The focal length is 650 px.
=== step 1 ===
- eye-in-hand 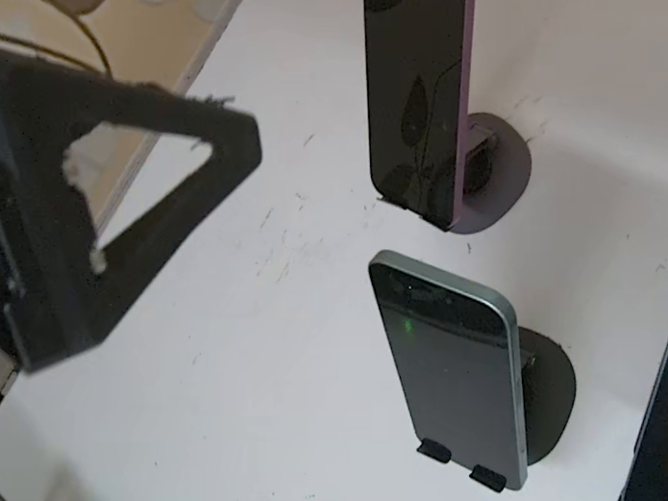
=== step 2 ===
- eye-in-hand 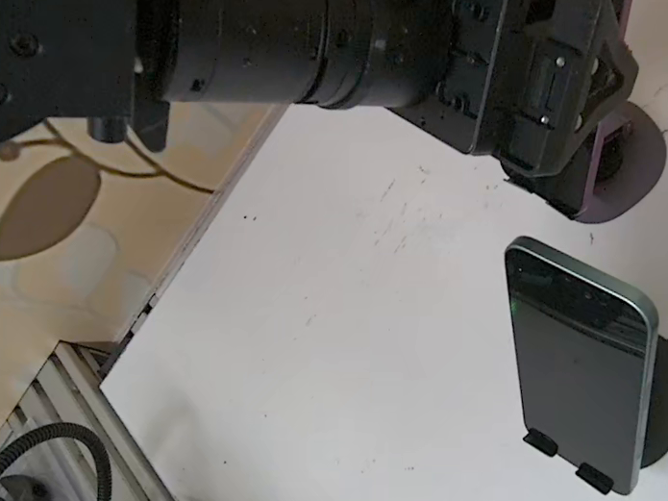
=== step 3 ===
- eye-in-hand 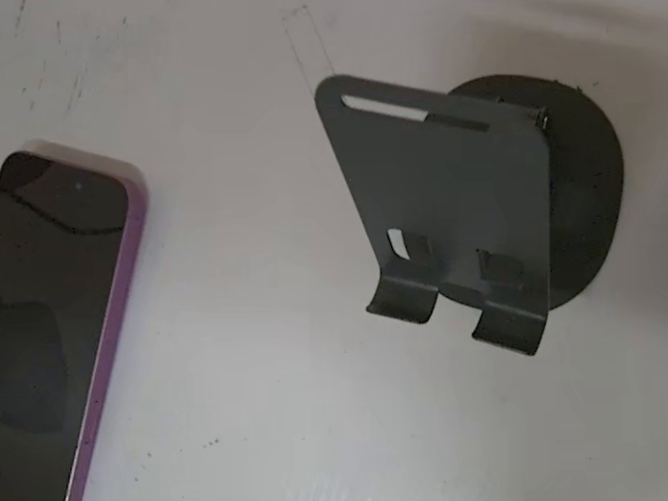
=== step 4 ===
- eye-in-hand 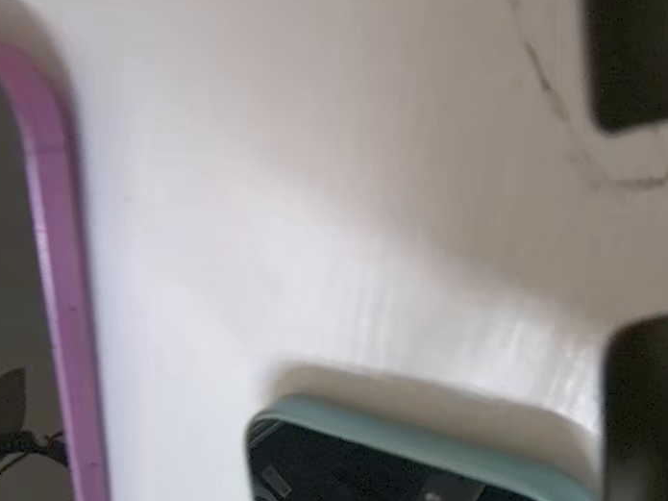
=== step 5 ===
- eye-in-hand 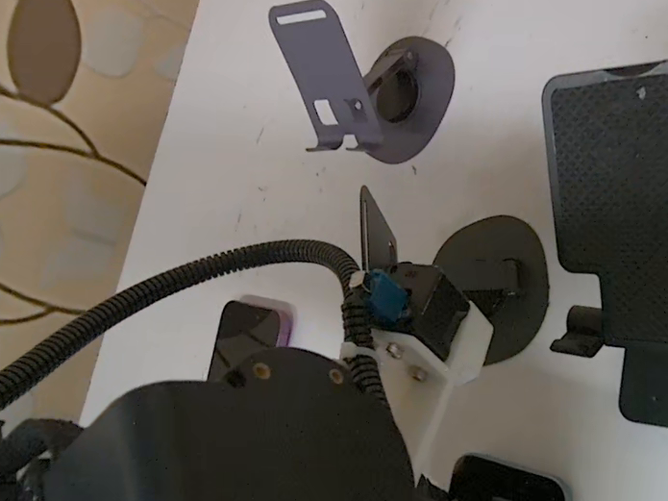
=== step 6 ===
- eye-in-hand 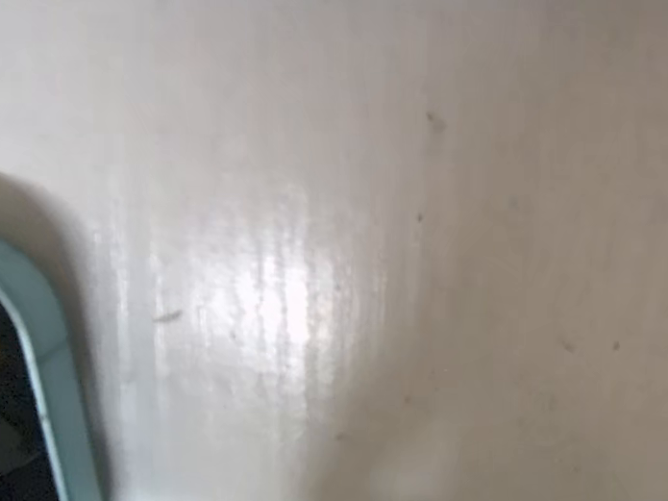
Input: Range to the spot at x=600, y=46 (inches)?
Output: 3.0 in.
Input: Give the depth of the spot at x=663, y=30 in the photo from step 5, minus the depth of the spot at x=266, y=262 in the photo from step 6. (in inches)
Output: 9.2 in.
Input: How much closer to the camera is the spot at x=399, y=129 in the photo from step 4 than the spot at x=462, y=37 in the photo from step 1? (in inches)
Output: 9.4 in.
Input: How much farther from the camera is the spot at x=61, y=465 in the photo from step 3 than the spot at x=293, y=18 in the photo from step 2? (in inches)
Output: 3.1 in.
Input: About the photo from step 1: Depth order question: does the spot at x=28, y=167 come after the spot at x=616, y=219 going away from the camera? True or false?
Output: False.
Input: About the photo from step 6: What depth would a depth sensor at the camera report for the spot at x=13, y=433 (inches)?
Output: 4.2 in.
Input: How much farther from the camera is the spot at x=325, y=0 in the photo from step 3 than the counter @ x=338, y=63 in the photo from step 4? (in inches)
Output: 6.9 in.
